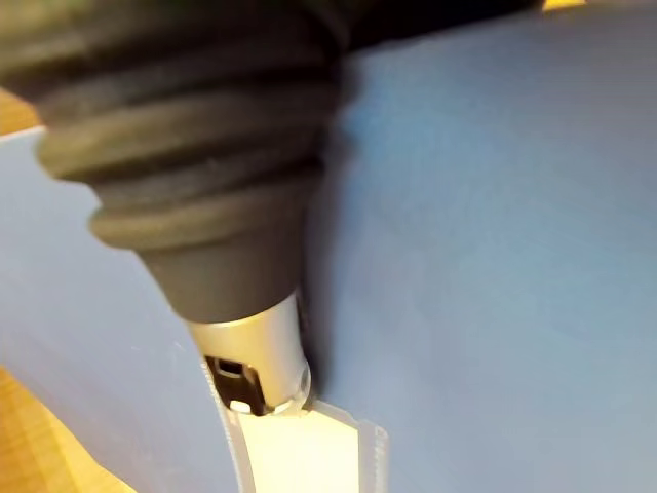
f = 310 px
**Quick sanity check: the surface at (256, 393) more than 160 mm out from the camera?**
No.

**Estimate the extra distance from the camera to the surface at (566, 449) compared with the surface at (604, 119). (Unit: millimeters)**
40

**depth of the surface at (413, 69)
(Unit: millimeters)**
74

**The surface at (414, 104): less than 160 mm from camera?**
Yes.

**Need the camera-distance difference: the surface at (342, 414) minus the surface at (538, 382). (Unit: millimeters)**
31

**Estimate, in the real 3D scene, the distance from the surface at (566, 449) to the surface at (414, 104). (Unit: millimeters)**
124

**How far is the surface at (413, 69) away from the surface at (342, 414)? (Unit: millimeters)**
116

